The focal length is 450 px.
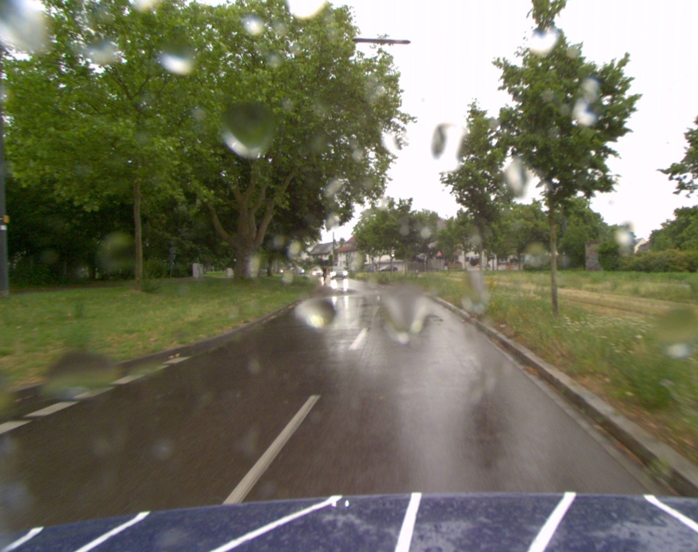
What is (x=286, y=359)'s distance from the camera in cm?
878

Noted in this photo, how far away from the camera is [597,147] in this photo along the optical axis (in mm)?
8616

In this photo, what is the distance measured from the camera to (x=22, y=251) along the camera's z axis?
23551 mm

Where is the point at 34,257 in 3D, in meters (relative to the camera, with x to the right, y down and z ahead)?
(-14.82, -0.94, 24.64)

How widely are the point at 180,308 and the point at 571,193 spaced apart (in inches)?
522

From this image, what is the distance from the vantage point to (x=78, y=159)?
53.9ft

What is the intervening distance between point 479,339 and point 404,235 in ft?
88.7

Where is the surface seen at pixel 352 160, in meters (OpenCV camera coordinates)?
(0.40, -5.79, 22.99)

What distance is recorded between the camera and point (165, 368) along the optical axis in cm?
896

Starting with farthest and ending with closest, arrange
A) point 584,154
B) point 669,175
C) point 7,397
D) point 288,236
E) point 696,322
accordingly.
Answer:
point 288,236 > point 669,175 > point 696,322 > point 584,154 > point 7,397

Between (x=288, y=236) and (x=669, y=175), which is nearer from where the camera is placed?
(x=669, y=175)

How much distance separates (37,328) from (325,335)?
6.21 metres

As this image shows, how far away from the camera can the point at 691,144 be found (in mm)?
15501

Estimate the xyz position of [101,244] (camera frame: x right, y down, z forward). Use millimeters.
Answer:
(-16740, -2226, 34791)

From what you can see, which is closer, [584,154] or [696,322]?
[584,154]

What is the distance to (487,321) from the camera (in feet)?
35.3

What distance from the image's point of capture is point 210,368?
8472 millimetres

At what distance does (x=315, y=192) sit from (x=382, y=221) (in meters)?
10.9

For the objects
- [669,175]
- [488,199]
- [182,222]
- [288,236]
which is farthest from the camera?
[182,222]

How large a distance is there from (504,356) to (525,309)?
2.73 metres

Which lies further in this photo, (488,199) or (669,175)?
(669,175)

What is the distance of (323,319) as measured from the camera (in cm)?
1467

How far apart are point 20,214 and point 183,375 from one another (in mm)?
18729
